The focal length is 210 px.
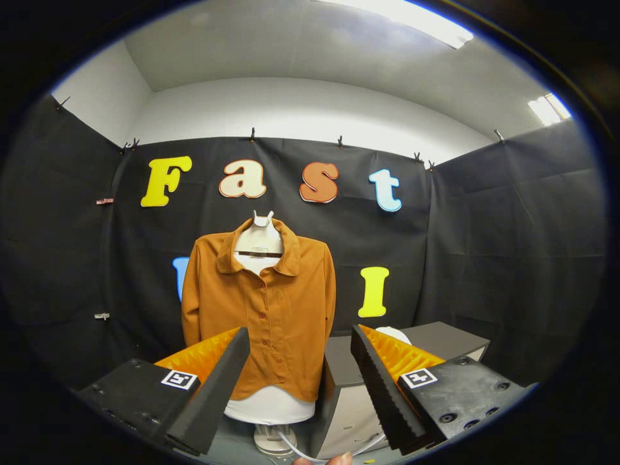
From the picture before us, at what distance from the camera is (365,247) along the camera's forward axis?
3.406 ft

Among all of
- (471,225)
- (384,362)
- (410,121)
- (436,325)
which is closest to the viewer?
(384,362)

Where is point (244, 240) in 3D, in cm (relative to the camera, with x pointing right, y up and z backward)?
(-17.5, -2.4, -54.5)

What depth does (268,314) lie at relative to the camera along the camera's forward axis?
501mm

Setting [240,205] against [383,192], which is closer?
[240,205]

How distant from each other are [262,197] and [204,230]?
31.8 centimetres

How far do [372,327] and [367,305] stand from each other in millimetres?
153

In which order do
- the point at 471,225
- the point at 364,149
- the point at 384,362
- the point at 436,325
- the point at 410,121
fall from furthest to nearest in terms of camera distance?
the point at 410,121, the point at 364,149, the point at 471,225, the point at 436,325, the point at 384,362

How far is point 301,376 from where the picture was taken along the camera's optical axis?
461 millimetres

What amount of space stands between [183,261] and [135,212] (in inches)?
16.07

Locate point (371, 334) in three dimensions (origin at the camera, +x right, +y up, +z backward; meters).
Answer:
(0.043, -0.080, -0.126)

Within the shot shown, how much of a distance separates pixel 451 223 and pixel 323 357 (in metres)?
1.05

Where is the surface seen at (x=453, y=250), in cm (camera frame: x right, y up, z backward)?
(79.8, -10.7, -98.1)

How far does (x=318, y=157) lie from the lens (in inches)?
41.30

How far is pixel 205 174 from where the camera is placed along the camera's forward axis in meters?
0.91

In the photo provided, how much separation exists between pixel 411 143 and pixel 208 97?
1.48 meters

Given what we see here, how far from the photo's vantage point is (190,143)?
0.92 meters

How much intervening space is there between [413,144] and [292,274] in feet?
4.51

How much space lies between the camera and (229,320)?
47.9 centimetres

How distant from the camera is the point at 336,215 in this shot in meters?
1.03

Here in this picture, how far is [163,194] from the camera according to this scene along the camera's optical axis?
2.754 feet

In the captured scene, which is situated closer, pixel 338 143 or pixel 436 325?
pixel 436 325

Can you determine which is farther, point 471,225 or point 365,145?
point 365,145
